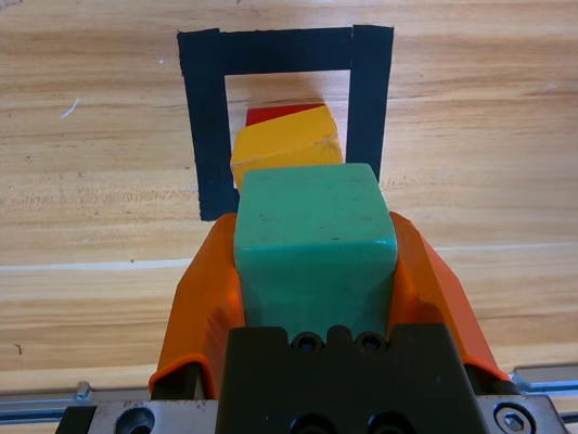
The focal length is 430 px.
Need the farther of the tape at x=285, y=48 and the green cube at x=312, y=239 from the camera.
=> tape
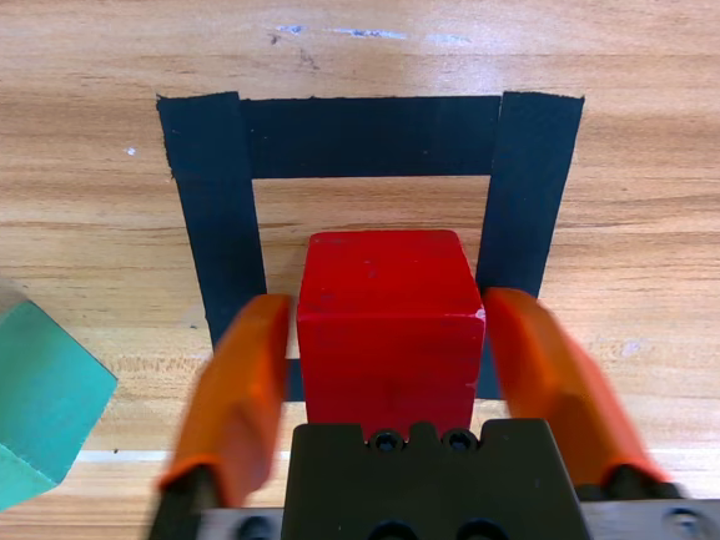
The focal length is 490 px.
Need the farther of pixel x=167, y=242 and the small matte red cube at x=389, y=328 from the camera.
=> pixel x=167, y=242
